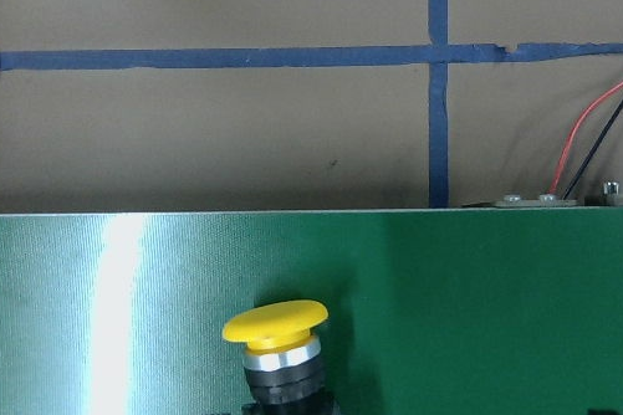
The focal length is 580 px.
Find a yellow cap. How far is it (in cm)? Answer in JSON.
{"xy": [274, 328], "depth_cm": 21.0}
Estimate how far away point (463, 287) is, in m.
0.236
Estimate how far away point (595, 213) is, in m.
0.236
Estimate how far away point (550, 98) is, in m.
0.305
